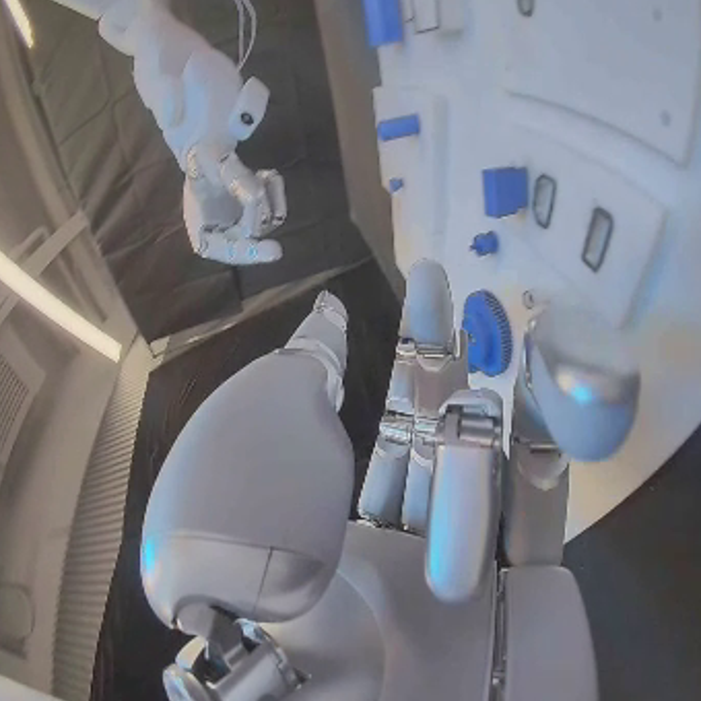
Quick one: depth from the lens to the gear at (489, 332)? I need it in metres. 0.207
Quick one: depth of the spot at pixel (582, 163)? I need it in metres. 0.092
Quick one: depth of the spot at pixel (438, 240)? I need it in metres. 0.290
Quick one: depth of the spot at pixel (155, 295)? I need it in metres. 1.116
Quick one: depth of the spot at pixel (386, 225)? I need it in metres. 0.496
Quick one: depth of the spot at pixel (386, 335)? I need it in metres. 0.967
